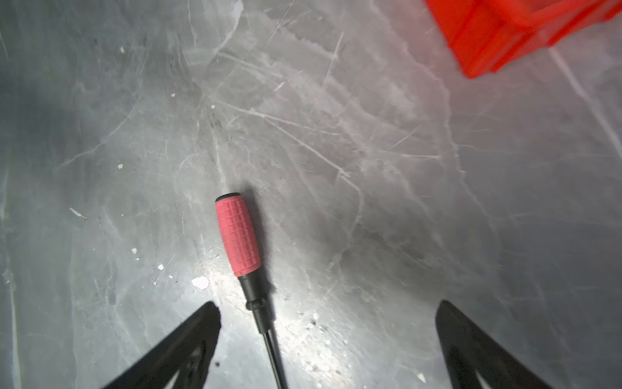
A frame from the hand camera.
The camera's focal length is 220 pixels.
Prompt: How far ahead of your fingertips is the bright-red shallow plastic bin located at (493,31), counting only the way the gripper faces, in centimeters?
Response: 9.7 cm.

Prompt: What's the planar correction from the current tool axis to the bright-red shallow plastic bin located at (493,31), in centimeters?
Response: Right 10.7 cm, then up 11.0 cm.

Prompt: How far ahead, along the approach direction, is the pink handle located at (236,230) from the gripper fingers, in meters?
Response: 0.066 m.

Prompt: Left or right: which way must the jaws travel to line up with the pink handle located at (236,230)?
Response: Left.

